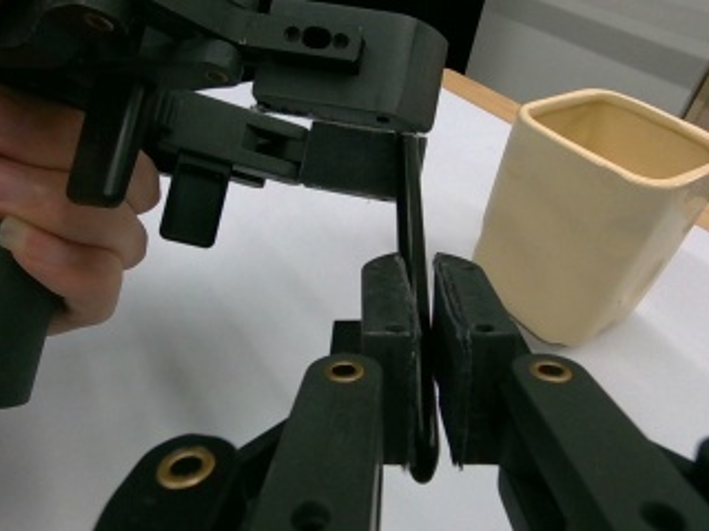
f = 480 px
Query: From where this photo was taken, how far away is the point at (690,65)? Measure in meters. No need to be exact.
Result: 1.16 meters
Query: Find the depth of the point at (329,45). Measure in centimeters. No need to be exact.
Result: 8 centimeters
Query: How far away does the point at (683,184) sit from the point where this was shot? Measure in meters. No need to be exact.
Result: 0.18 meters
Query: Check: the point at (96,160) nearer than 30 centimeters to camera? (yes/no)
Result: Yes
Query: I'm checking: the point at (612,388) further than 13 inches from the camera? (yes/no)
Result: No
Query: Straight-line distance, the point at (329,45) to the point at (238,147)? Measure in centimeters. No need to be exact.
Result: 9 centimeters
